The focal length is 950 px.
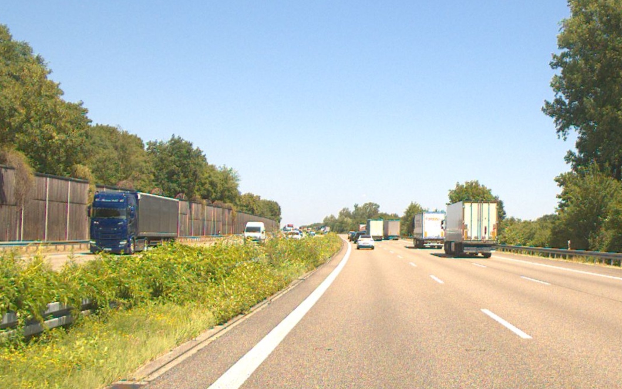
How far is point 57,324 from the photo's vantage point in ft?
37.3

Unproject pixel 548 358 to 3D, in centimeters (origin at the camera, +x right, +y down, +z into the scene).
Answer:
(308, 203, 1201)

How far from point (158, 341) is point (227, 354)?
3.02ft

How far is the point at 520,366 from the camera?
11358mm

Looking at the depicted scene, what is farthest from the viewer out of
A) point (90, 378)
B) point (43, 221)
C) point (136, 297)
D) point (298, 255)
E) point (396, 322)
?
point (43, 221)

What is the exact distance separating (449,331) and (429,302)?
7.46 m

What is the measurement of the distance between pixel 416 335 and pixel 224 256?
10190 millimetres

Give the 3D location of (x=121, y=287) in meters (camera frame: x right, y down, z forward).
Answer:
(-2.80, 1.32, 14.44)

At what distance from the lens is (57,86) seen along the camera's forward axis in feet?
264

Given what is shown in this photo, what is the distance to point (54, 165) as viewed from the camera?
254 ft

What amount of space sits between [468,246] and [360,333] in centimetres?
5260

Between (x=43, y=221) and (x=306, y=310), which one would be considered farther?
(x=43, y=221)

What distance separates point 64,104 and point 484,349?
71247 mm

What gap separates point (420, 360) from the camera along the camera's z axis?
11911mm

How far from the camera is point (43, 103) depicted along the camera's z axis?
255ft

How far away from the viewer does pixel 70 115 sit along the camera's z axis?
78.8 metres

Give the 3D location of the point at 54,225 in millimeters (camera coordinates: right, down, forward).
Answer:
(-19586, 2331, 75444)

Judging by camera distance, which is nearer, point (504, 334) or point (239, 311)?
point (504, 334)

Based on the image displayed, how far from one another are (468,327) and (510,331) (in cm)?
89

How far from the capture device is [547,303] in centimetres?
2244

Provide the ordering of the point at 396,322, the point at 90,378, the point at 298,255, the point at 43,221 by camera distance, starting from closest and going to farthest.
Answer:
the point at 90,378, the point at 396,322, the point at 298,255, the point at 43,221

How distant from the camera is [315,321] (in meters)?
17.6

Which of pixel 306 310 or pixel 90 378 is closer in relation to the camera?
pixel 90 378
